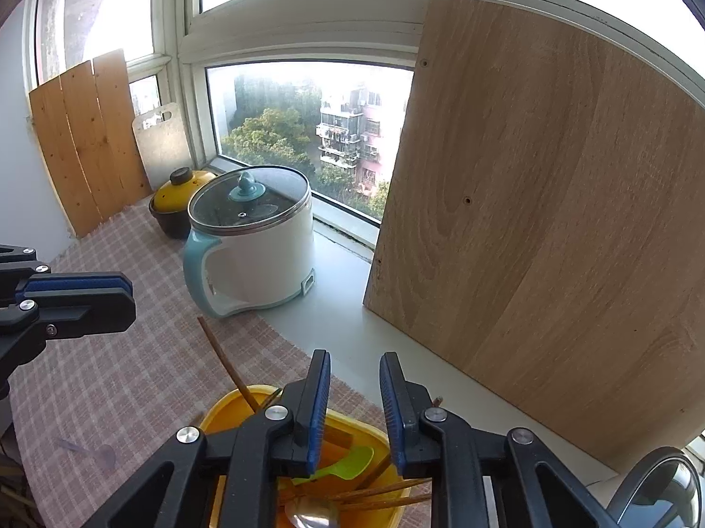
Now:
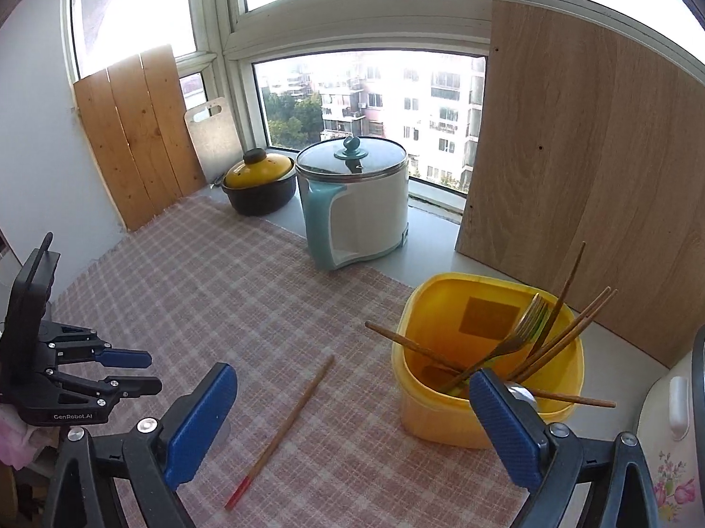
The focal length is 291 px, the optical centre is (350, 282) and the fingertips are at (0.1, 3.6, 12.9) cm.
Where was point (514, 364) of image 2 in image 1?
[343, 490]
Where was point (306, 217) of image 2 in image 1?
[185, 267]
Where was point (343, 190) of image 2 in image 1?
[218, 244]
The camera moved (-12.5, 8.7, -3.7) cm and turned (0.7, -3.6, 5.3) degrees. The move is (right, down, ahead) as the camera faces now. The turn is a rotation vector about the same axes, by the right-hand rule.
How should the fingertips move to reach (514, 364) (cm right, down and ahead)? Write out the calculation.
Same point in image 1: (343, 490)
Lens distortion: too large to triangulate
Depth ≈ 22.2 cm
Right of the camera ≈ 14.6 cm
Down from the camera ≈ 7.4 cm
Offset = (right, down, depth) - fingertips = (14.6, 7.4, 22.2) - (0.1, 3.6, 12.9) = (14.5, 3.8, 9.3) cm
Between the fingers? no
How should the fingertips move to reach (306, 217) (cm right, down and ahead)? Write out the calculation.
Same point in image 1: (185, 267)
Lens distortion: too large to triangulate
Depth ≈ 35.9 cm
Right of the camera ≈ -5.5 cm
Down from the camera ≈ -8.2 cm
Offset = (right, down, depth) - fingertips = (-5.5, -8.2, 35.9) - (0.1, 3.6, 12.9) = (-5.6, -11.8, 23.0) cm
Between the fingers? no
